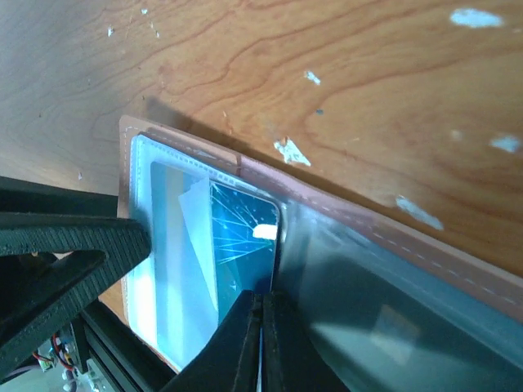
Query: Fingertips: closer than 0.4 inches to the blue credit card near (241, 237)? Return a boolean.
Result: False
